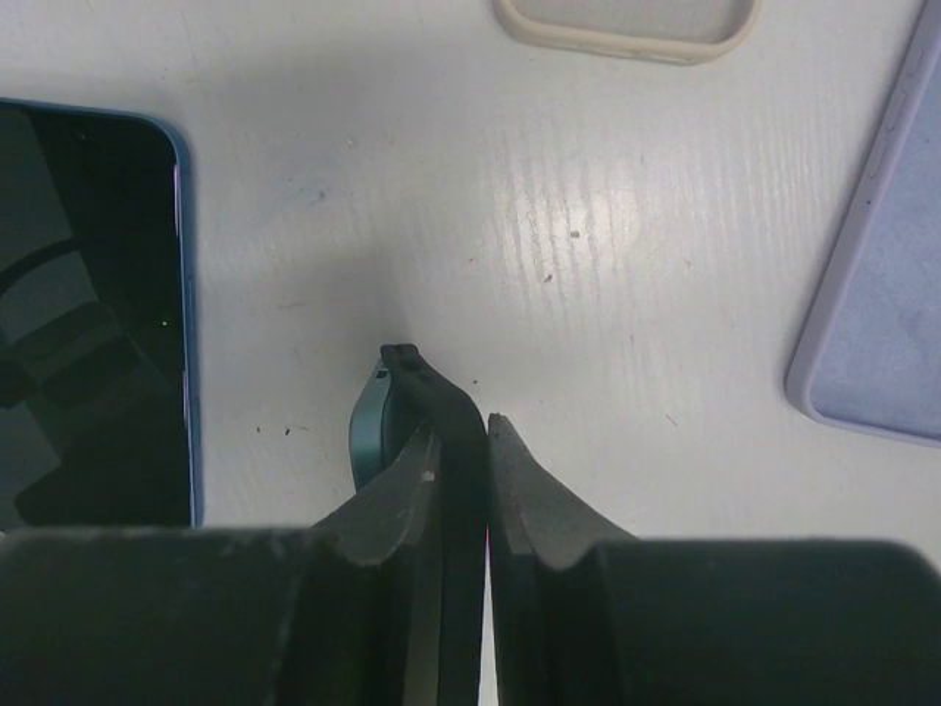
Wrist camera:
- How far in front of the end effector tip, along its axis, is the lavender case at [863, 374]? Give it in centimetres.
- 4.2cm.
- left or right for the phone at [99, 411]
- Left.
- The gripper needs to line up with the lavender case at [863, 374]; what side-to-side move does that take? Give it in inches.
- Right by 5.5in.
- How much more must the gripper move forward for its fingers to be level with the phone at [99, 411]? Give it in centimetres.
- 2.6cm.
